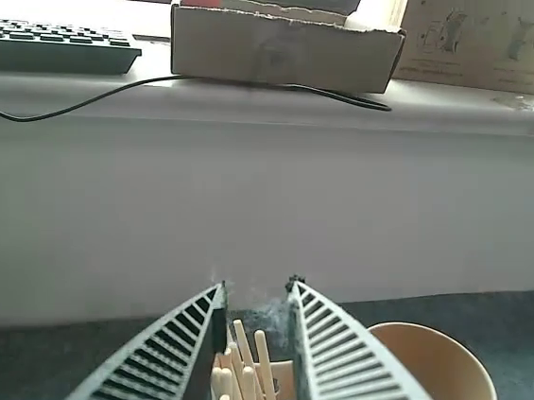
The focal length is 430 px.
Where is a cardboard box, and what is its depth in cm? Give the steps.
Location: (284, 46)
Edges: (171, 38), (396, 63)
Span in the image = √((396 − 171)² + (63 − 38)²) = 226 px
Real span ≈ 18.1 cm
Distance from the camera = focal length × real span ÷ span in the image = 430 × 18.1 ÷ 226 = 34.4 cm
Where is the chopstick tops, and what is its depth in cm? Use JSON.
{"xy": [243, 389], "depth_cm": 21.9}
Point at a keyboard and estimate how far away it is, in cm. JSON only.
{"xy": [40, 43], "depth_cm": 30.6}
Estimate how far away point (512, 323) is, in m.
0.551
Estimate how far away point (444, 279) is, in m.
0.566
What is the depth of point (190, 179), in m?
0.415
